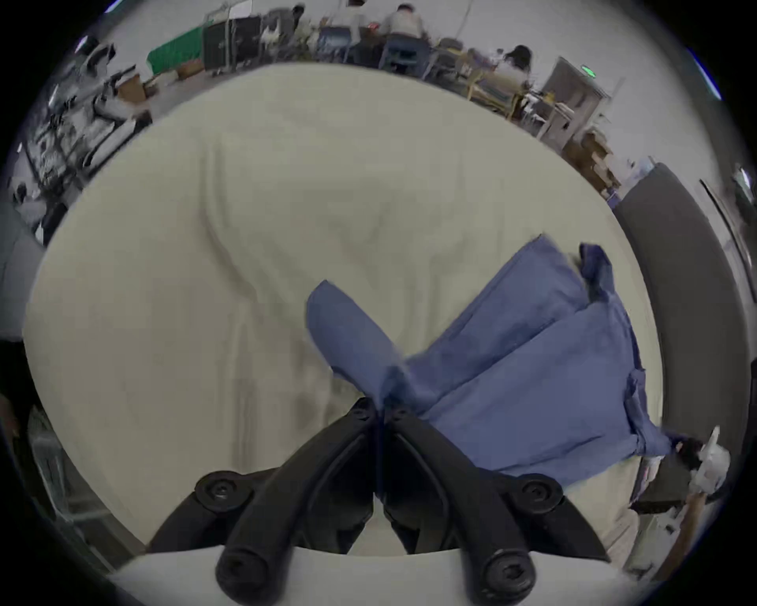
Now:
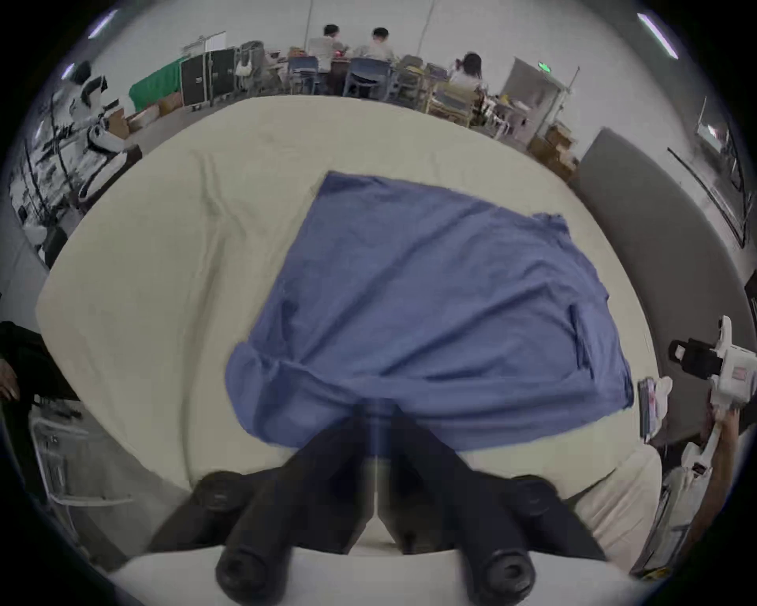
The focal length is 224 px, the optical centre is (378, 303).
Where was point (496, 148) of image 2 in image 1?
[554, 158]
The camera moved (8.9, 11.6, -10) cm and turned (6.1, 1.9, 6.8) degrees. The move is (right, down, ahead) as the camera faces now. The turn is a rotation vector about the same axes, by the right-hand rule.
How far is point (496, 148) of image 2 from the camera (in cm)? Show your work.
In image 1: (554, 158)
Lens distortion: too large to triangulate
Depth ~ 80.8 cm
